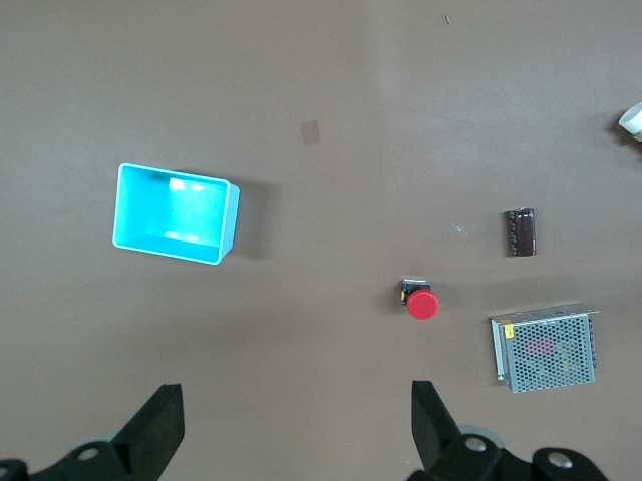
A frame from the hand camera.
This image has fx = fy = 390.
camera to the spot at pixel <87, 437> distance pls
Looks like 24.2 inches.

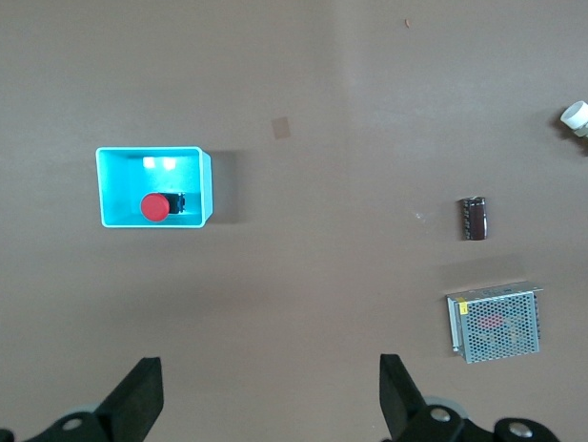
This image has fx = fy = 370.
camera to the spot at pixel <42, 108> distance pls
Looks like 22.0 inches.

